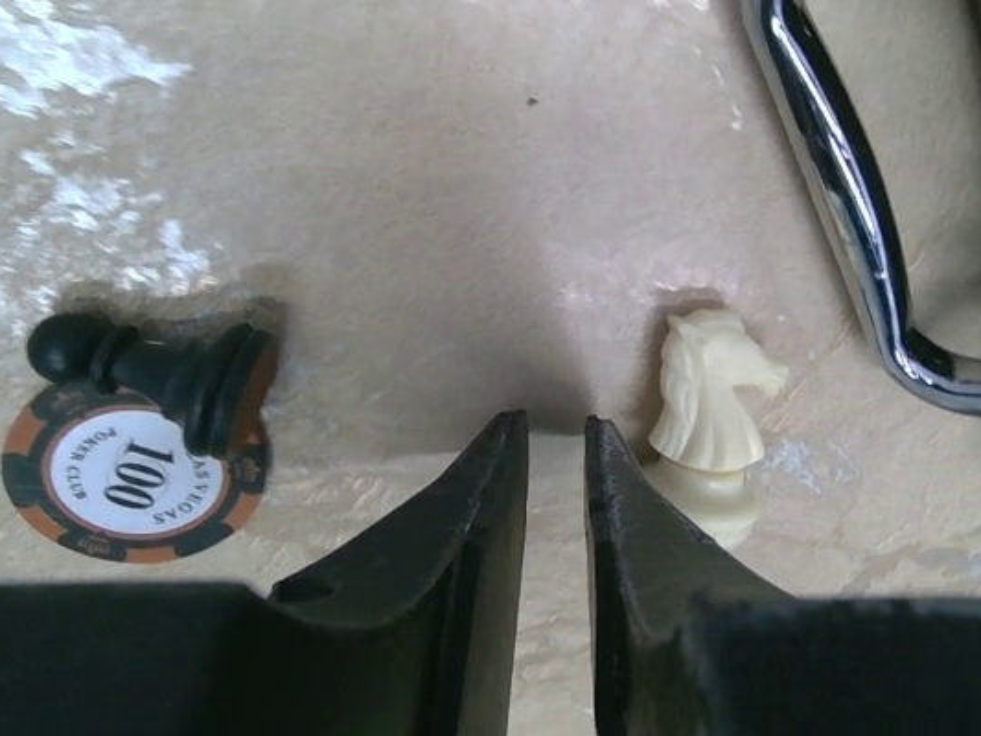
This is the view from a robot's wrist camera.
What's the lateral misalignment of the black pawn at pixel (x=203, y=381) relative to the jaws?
left: 48 millimetres
